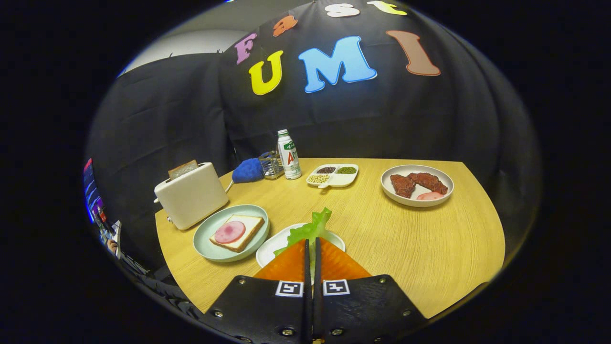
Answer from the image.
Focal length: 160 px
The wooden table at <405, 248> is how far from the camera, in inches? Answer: 7.7
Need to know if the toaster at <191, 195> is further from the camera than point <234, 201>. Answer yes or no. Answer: No
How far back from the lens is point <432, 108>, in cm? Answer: 39.9
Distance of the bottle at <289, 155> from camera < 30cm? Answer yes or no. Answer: No
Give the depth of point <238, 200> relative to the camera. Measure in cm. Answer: 48.4
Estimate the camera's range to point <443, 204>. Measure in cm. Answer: 26.0
